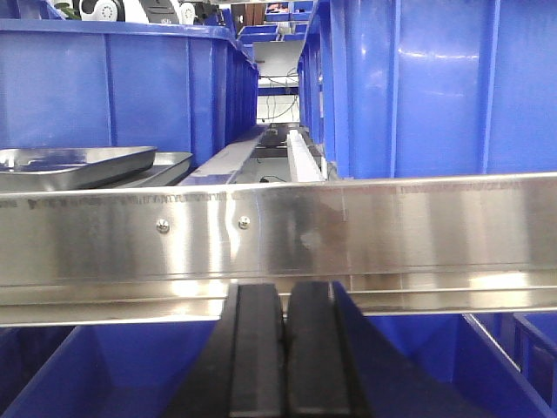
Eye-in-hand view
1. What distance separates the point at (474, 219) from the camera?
Around 28.7 centimeters.
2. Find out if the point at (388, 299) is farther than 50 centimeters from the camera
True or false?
False.
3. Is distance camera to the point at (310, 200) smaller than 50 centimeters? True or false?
True.
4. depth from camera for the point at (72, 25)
It's about 50.9 centimeters away.
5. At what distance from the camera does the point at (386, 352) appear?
That's 7.9 centimeters.
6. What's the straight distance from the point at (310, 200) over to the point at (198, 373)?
approx 21.2 centimeters
